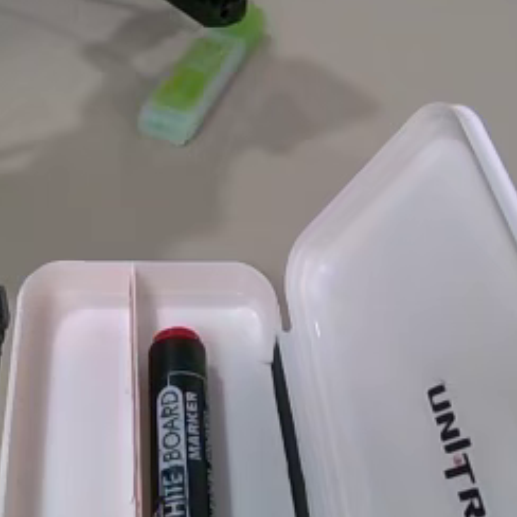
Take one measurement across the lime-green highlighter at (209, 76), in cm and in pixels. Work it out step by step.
True size ≈ 2.6 cm
Edges: (182, 57), (226, 88)
Size in pixels = √((226 - 182)² + (88 - 57)²) = 54 px
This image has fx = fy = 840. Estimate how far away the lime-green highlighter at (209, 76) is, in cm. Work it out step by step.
Distance = focal length × true size / size in pixels = 840 × 2.6 / 54 = 40.4 cm
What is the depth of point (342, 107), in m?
0.396
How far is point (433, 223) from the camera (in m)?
0.234
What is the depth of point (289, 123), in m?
0.383
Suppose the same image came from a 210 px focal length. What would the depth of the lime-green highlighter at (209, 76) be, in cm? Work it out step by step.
Distance = focal length × true size / size in pixels = 210 × 2.6 / 54 = 10.1 cm
